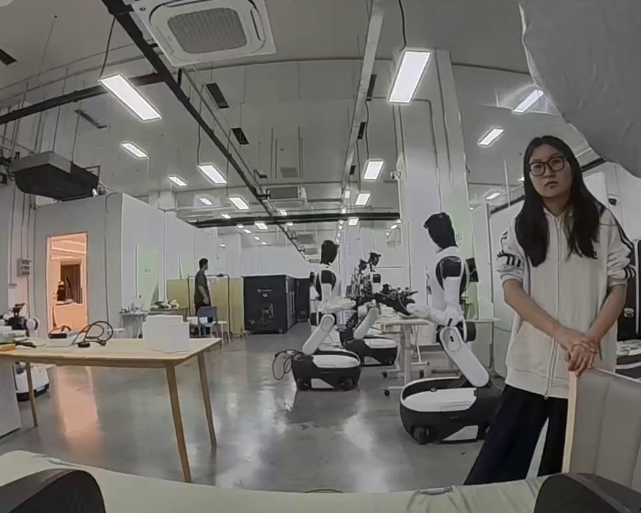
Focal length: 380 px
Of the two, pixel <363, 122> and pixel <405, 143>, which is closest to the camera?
Pixel <405, 143>

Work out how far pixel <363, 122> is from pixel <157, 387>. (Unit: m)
Approximately 5.85 metres

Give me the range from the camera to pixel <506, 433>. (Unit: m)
Approximately 1.12 metres

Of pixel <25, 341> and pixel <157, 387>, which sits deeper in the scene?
Pixel <157, 387>

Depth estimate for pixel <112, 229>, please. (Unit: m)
Approximately 6.58 metres

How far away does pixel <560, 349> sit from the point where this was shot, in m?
Approximately 1.03 metres

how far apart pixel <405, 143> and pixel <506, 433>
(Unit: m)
Approximately 5.65 metres

